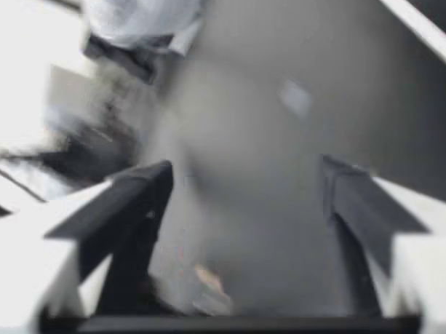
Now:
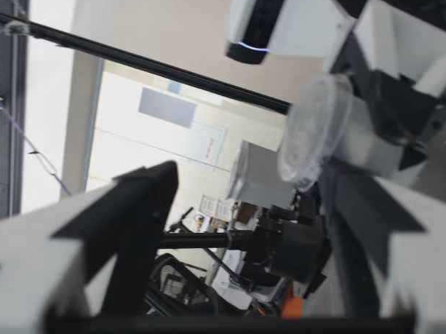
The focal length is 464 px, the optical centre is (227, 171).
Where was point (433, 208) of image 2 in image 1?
on the gripper
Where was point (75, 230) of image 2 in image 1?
on the gripper
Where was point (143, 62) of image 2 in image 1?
out of view
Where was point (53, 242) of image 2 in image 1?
on the gripper
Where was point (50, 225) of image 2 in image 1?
on the gripper
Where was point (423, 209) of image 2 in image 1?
on the gripper
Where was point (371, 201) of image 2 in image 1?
on the gripper
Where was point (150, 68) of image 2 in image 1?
out of view
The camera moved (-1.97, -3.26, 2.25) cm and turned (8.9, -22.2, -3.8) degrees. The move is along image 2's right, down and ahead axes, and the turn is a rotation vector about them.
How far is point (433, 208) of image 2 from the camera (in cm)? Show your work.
In image 1: it moves with the camera, so can't triangulate
Depth ~ 7.9 cm
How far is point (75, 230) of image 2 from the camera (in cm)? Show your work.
In image 1: it moves with the camera, so can't triangulate
Depth ~ 7.2 cm
